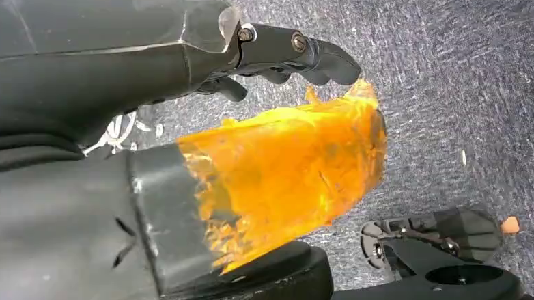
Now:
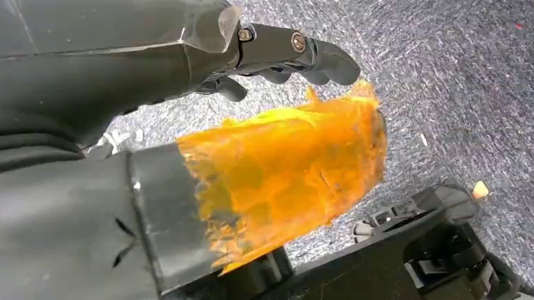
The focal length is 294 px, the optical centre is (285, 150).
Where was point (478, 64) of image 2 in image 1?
out of view
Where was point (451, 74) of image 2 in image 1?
[518, 94]
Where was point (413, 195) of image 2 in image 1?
[435, 210]
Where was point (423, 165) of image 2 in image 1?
[454, 183]
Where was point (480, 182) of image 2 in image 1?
[512, 218]
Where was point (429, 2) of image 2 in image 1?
[519, 5]
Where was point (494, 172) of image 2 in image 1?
[532, 211]
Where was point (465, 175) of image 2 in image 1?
[498, 206]
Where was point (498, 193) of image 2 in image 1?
[530, 234]
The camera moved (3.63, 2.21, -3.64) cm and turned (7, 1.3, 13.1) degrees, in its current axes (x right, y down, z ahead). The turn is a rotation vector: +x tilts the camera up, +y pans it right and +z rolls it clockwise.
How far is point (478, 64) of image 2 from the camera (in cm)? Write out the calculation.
Match in image 1: out of view, so can't triangulate
Estimated depth ≈ 46.8 cm
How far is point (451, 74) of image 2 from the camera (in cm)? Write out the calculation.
Match in image 1: (518, 94)
Lens distortion: small
With the camera's turn undone = (518, 94) rotated by (-7, -1.3, -13.1) degrees = (488, 83)
Shift in x = 488 - 451 = 37 px
Pixels from centre = 488 - 285 = 203 px
Depth = (focal length · move right - pixels from centre · move ahead) / shift = (294 · 3.63 - 203 · (-3.64)) / 37 = (1067.22 - (-738.92)) / 37 = 1806.14 / 37 = 48.8 cm
